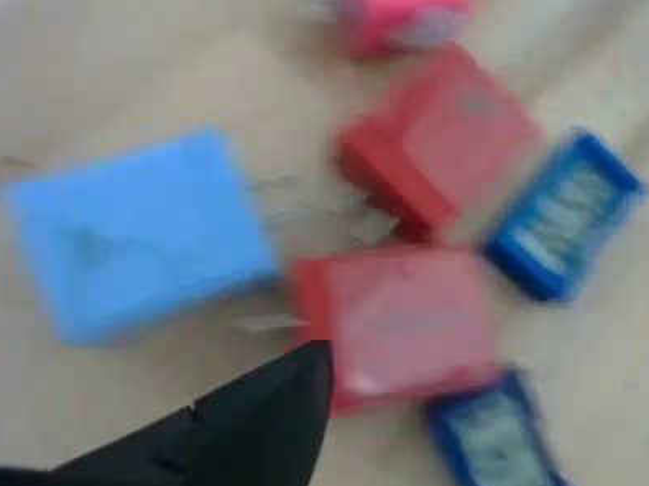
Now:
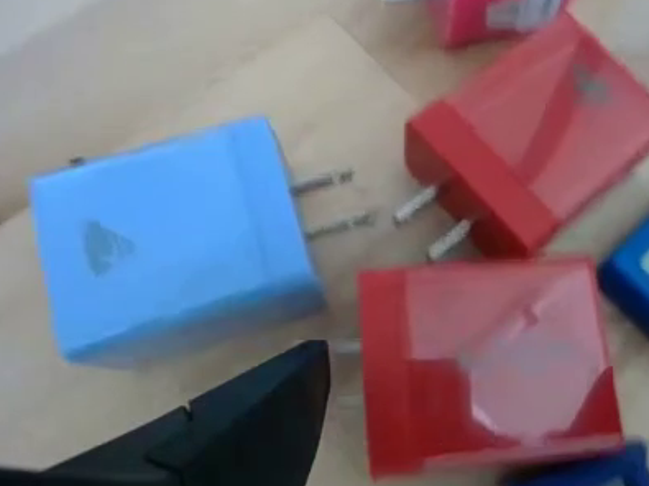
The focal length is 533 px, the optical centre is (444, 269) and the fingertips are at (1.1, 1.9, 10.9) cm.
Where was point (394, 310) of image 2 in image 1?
[337, 290]
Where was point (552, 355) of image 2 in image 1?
[449, 319]
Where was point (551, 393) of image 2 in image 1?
[449, 343]
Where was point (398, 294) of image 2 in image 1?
[333, 278]
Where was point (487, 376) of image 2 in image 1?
[401, 336]
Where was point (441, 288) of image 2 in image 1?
[366, 272]
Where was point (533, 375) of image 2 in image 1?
[441, 330]
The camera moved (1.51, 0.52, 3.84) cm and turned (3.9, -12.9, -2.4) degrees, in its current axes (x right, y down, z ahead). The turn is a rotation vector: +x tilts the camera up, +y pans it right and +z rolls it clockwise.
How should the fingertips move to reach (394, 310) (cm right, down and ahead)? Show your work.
Match in image 1: (337, 290)
Lens distortion: small
Corrected for the turn = (337, 290) rotated by (-3.9, 12.9, 2.4) degrees = (457, 324)
Disparity in x = 457 − 394 = 63 px
Pixels from centre = 457 − 444 = 13 px
Depth = (focal length × move right − pixels from centre × move ahead) / disparity = (533 × 1.51 − 13 × 3.84) / 63 = (804.83 − 49.92) / 63 = 754.91 / 63 = 12.0 cm
Right of the camera = (x − centre x) × depth / focal length = (394 − 444) × 12.0 / 533 = -1.1 cm
Down from the camera = (y − centre y) × depth / focal length = (310 − 269) × 12.0 / 533 = 0.9 cm
From the fingertips = (right, down, depth) − fingertips = (-1.1, 0.9, 12.0) − (1.1, 1.9, 10.9) = (-2.2, -1.0, 1.1) cm
Between the fingers? maybe
